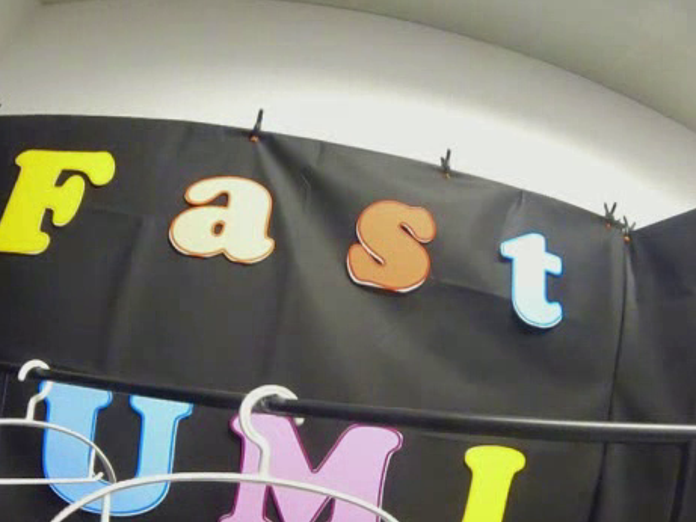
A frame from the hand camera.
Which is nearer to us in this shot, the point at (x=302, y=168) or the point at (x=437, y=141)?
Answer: It looks like the point at (x=302, y=168) is nearer.
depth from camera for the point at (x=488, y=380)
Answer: The camera is 100.3 centimetres from the point at (x=488, y=380).
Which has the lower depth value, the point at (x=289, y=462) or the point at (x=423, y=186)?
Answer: The point at (x=289, y=462), I think.
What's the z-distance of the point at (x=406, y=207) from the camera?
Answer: About 114.1 centimetres.
